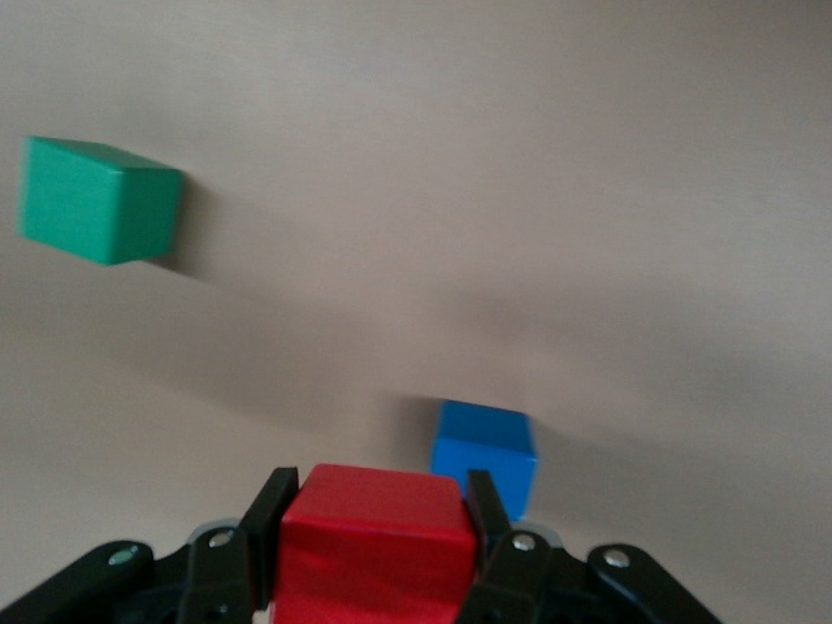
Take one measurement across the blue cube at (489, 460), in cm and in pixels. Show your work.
Physical size ~ 5.0 cm
Endpoints: (432, 450), (536, 469)
Apparent size = sqrt((536 - 432)**2 + (469 - 450)**2) = 106 px
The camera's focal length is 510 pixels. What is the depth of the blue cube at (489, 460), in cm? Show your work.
Depth = focal length * physical size / apparent size = 510 * 5.0 / 106 = 24.1 cm
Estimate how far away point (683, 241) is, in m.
0.254
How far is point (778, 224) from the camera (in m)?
0.248
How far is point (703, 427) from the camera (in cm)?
27.6
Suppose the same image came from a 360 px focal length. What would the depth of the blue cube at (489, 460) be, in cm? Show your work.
Depth = focal length * physical size / apparent size = 360 * 5.0 / 106 = 17.0 cm
